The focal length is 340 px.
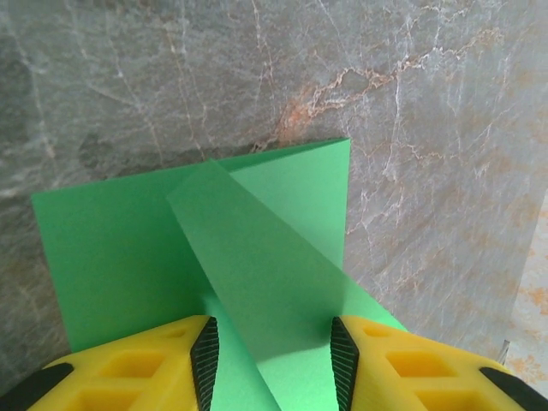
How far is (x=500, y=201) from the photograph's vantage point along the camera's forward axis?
30.7cm

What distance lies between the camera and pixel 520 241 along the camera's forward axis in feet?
1.43

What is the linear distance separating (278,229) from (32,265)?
0.05 m

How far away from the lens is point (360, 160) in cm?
12.9

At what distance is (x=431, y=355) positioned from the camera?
2.68 inches

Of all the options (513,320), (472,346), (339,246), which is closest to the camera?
(339,246)

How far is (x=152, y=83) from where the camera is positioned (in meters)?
0.07

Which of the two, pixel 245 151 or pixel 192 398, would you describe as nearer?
pixel 192 398

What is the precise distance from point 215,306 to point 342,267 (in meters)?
0.07

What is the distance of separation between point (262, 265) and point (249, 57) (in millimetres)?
52

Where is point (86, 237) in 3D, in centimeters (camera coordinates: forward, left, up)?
(6.6, 3.6, -0.6)

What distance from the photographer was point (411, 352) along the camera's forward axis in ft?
0.23

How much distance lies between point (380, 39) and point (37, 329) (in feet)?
0.43

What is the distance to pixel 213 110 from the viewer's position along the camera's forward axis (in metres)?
0.08

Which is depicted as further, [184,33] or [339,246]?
[339,246]

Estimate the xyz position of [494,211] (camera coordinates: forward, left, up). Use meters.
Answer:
(0.300, -0.202, -0.005)

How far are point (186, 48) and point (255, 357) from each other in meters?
0.08

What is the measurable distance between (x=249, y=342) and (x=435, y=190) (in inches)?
5.88

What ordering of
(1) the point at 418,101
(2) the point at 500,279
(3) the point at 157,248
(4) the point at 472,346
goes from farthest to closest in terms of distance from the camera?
(2) the point at 500,279 > (4) the point at 472,346 > (1) the point at 418,101 > (3) the point at 157,248

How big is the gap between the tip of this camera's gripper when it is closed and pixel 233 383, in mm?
24

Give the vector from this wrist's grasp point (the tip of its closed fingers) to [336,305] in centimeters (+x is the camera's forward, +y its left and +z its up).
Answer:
(0.0, -1.7, 0.7)

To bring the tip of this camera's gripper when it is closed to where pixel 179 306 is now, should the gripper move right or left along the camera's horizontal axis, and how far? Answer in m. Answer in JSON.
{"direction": "left", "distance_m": 0.024}

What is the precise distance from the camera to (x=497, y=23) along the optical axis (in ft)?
0.64

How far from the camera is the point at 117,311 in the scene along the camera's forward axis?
0.244 ft

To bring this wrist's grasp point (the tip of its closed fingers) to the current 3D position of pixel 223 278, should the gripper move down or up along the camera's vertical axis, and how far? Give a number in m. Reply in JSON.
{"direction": "up", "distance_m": 0.017}

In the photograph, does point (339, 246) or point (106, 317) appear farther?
point (339, 246)

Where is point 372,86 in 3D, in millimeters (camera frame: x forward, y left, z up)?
(124, -38, 44)
